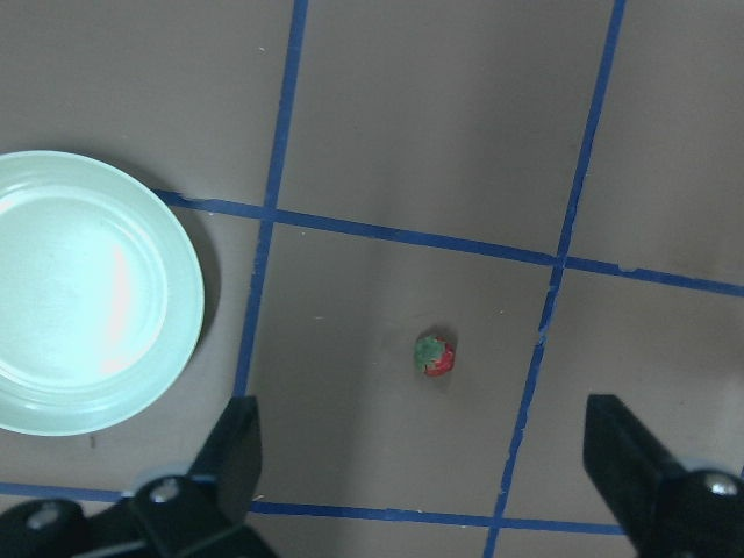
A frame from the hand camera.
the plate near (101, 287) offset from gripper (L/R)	Left: 198 millimeters.
